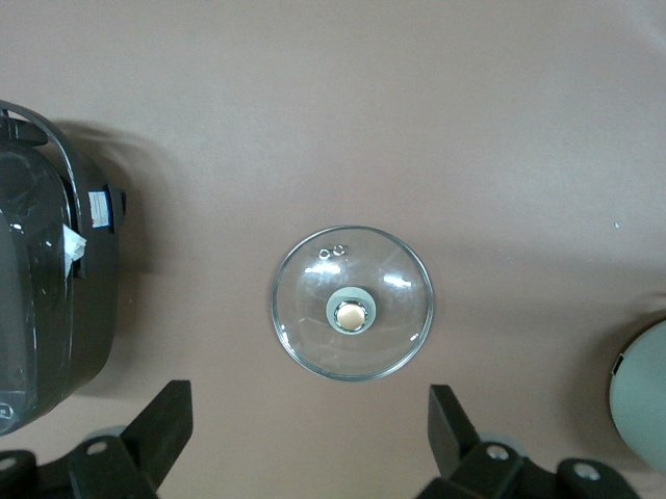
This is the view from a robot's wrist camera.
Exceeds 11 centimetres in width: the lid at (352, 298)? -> Yes.
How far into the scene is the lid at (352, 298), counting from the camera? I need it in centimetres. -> 55.5
